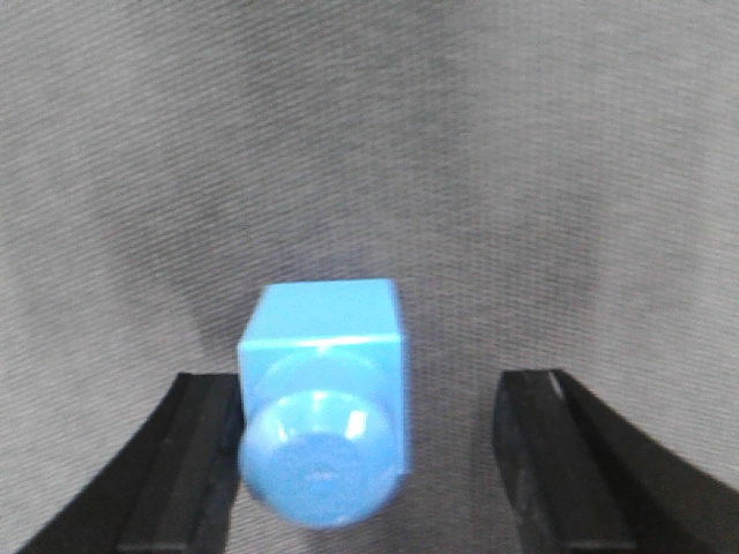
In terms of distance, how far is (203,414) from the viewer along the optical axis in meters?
0.09

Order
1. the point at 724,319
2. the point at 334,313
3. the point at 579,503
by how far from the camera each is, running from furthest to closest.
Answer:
the point at 724,319 > the point at 334,313 > the point at 579,503

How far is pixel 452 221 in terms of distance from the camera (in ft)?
0.45

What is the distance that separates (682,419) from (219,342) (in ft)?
0.40

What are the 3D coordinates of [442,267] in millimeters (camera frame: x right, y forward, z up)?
(18, 139, -2)

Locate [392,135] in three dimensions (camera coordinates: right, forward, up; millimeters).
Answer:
(5, 130, 28)

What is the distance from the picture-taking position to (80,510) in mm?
73

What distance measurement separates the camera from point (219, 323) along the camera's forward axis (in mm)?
143

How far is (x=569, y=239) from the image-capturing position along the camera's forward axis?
13.7 centimetres

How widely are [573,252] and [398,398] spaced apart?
61 millimetres

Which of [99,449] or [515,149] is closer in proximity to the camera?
[515,149]

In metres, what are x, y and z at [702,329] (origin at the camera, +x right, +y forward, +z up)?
(0.084, 0.144, -0.018)

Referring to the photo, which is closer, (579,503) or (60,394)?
(579,503)

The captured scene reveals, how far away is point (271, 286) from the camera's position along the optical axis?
5.22 inches

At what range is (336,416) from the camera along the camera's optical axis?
0.293 ft

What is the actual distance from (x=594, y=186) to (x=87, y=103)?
116 mm

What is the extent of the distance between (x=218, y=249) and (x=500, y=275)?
0.07 m

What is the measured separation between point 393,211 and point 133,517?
8.4cm

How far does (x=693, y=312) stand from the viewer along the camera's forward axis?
143mm

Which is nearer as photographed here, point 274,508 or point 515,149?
point 274,508

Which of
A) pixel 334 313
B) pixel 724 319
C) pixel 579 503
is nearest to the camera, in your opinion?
pixel 579 503

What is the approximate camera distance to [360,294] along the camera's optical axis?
125 millimetres
